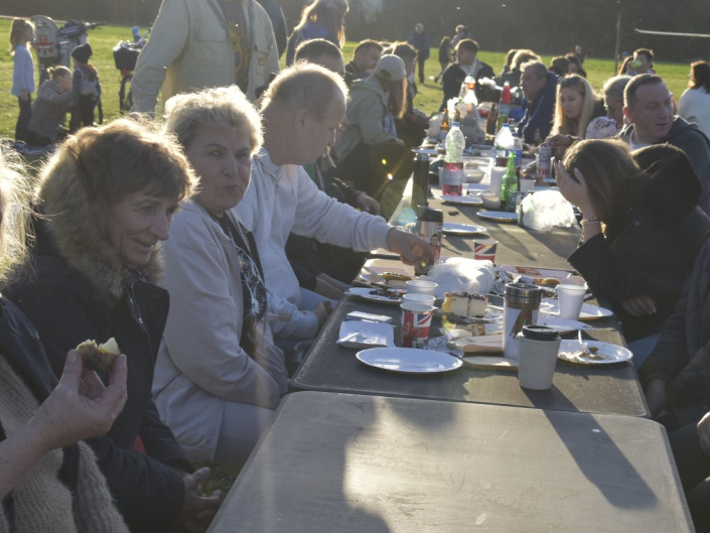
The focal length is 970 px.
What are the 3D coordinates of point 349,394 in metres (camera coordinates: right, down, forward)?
(-0.01, 0.33, 2.50)

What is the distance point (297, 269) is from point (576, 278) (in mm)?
1486

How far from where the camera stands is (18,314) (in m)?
1.94

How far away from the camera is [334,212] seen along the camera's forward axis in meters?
4.51

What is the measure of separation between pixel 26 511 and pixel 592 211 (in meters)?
2.80

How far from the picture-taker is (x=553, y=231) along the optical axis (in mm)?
5065

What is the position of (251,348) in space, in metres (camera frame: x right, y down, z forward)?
(-0.35, 0.28, 3.30)

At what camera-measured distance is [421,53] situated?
1094 inches

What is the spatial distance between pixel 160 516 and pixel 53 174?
84cm

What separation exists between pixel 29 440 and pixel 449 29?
55967 millimetres

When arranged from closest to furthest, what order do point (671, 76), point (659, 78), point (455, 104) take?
point (659, 78)
point (455, 104)
point (671, 76)

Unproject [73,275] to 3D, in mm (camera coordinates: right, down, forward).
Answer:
(-651, 22, 2294)

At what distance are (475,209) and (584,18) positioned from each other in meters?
51.3

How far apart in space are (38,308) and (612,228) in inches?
99.5

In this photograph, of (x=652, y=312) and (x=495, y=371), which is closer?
(x=495, y=371)

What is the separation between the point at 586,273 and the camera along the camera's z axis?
373cm

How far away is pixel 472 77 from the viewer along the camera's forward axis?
1431 cm

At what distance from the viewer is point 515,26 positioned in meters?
55.6

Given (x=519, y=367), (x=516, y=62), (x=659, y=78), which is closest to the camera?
(x=519, y=367)

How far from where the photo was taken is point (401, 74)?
321 inches

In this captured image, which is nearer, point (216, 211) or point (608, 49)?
point (216, 211)

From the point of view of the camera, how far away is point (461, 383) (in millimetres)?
2653

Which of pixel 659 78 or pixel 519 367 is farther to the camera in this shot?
pixel 659 78
